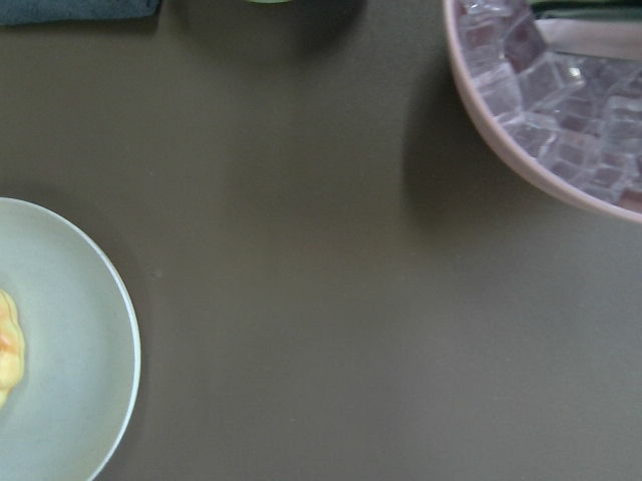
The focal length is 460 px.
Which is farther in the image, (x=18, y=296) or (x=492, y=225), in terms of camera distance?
(x=18, y=296)

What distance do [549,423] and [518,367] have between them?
3.9 centimetres

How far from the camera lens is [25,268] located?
33.8 cm

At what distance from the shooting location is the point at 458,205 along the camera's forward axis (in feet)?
1.007

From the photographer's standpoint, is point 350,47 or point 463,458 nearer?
point 463,458

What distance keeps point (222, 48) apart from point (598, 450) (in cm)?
36.7

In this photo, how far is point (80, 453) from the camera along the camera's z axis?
31.3 centimetres

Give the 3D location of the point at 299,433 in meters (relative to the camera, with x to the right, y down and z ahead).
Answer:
(-0.015, 0.131, 0.313)

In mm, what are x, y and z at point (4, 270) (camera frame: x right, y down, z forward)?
(-234, 23, 340)

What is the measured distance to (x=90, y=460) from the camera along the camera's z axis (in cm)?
30.8

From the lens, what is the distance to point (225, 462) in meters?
0.319

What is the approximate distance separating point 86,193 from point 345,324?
0.694ft

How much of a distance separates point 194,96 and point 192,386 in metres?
0.206

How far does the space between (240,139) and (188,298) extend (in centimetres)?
11.8

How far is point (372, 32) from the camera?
321 mm

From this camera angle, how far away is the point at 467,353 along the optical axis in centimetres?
30.1

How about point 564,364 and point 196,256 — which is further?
point 196,256

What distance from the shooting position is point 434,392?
30.3 cm

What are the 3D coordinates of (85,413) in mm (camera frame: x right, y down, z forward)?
(-164, 121, 321)

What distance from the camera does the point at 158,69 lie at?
340 mm

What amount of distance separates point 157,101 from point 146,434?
9.41 inches
